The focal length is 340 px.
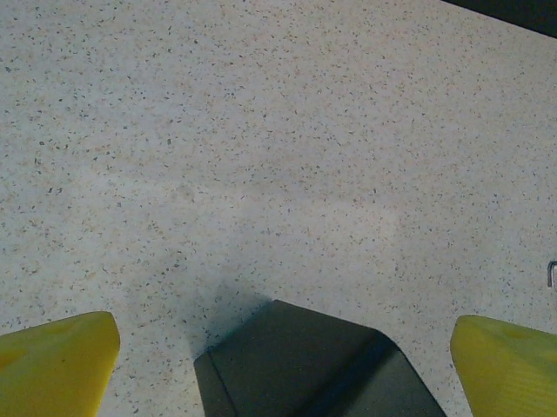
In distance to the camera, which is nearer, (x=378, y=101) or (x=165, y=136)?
(x=165, y=136)

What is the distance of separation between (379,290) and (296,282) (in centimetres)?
9.0

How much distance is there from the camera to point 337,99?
14.27 inches

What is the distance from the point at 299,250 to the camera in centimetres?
32.3

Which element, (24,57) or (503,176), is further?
(503,176)

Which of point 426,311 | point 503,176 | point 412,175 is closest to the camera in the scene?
point 426,311

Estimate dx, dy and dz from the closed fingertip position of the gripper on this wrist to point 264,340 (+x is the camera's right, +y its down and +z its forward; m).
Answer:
(-0.011, 0.056, 0.137)

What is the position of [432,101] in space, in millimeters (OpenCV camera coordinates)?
(184, -128, 403)

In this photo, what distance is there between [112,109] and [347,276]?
0.869 feet

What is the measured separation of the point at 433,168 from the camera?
1.268 ft

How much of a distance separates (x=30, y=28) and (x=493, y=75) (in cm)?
51.7

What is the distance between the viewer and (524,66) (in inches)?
18.21

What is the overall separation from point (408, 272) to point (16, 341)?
1.128 ft

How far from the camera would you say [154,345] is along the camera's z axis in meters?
0.272

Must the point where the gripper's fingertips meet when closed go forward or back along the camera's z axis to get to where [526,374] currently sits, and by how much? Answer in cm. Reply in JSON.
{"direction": "back", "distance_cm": 2.7}

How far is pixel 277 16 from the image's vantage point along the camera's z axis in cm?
35.7

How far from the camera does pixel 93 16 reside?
0.300m

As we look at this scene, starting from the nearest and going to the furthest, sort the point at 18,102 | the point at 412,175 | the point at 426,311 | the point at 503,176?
the point at 18,102 < the point at 426,311 < the point at 412,175 < the point at 503,176

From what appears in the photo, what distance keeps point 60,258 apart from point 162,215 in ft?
0.273

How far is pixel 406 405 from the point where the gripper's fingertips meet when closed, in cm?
8.4

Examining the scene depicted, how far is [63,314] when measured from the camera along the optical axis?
0.257m

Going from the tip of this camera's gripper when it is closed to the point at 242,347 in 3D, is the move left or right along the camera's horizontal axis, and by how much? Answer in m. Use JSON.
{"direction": "left", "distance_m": 0.027}

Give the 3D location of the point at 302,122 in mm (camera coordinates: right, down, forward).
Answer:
(24, -88, 345)

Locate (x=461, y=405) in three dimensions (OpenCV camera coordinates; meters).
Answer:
(0.190, 0.205, 0.348)

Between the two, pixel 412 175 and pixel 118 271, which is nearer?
pixel 118 271

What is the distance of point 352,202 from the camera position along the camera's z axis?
0.348 m

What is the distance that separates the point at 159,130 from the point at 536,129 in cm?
47.7
